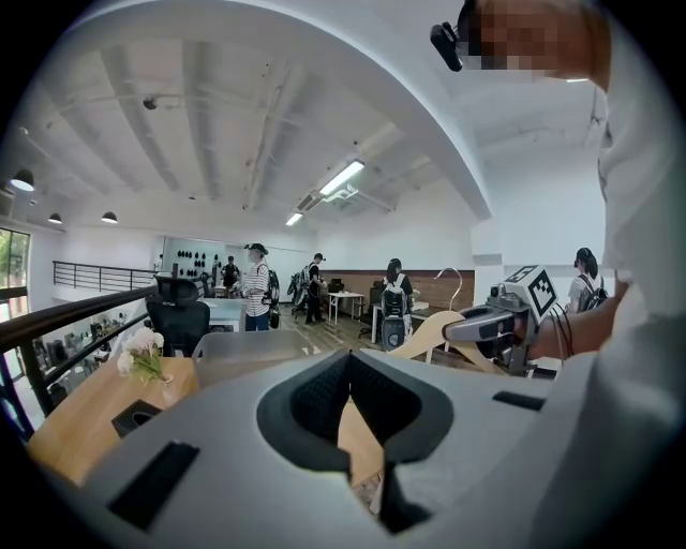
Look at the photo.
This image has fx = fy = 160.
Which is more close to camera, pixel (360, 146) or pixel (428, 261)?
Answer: pixel (360, 146)
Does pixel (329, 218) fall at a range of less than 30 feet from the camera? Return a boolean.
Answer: true
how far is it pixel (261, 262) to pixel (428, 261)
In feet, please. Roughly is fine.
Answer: 9
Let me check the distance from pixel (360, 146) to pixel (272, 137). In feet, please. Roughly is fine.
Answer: 5
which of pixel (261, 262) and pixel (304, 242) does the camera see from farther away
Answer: pixel (304, 242)
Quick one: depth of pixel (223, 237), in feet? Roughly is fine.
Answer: 16
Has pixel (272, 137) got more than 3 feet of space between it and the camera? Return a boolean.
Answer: true
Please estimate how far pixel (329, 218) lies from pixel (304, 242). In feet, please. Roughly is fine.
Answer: 4
